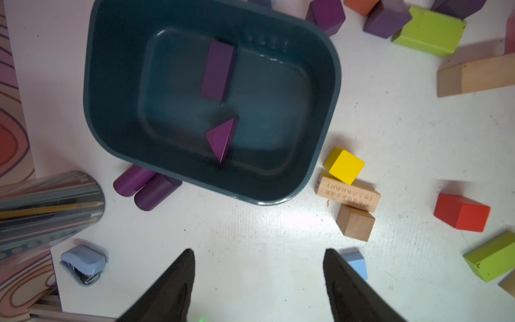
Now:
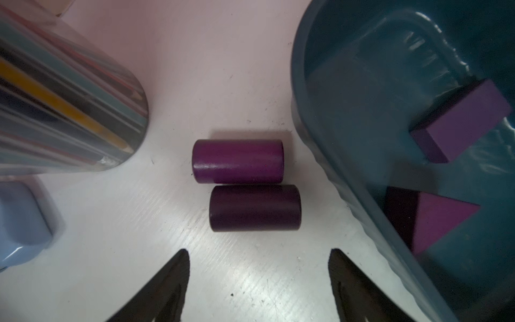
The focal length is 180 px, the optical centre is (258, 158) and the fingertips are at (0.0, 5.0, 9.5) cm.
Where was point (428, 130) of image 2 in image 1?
[200, 93]
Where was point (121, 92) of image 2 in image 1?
[74, 185]
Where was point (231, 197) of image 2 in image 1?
[142, 194]
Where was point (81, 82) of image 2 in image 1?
[51, 195]
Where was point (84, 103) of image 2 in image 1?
[59, 201]
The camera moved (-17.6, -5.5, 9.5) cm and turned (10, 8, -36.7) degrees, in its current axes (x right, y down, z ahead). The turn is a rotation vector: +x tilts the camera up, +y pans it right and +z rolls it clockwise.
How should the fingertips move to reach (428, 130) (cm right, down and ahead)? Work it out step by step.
In image 1: (200, 93)
Lens distortion: small
Without the rotation = (200, 93) rotated by (-10, -8, 36.7) degrees = (218, 95)
Disparity in x = 218 - 428 = -210 px
Pixels from centre = 218 - 258 = -40 px
Depth = (focal length × move right - pixels from centre × move ahead) / disparity = (180 × (-17.6) - (-40) × 9.5) / (-210) = (-3168 - (-380)) / (-210) = -2788 / (-210) = 13.3 cm
Right of the camera ≈ 12.6 cm
Down from the camera ≈ -1.9 cm
Offset = (right, down, depth) - fingertips = (12.6, -1.9, 13.3) - (0.0, 5.0, 9.5) = (12.6, -6.9, 3.8) cm
If I closed now, would that point be between the fingertips? no
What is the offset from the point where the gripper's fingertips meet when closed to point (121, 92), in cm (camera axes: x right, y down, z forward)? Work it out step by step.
In image 1: (74, 185)
Lens distortion: small
Without the rotation = (74, 185) rotated by (-10, -8, 36.7) degrees = (34, 79)
Disparity in x = 34 - 121 = -87 px
Pixels from centre = 34 - 258 = -224 px
Depth = (focal length × move right - pixels from centre × move ahead) / disparity = (180 × (-17.6) - (-224) × 9.5) / (-87) = (-3168 - (-2128)) / (-87) = -1040 / (-87) = 12.0 cm
Right of the camera ≈ -9.1 cm
Down from the camera ≈ -4.1 cm
Offset = (right, down, depth) - fingertips = (-9.1, -4.1, 12.0) - (0.0, 5.0, 9.5) = (-9.1, -9.1, 2.5) cm
If I closed now, would that point be between the fingertips? no
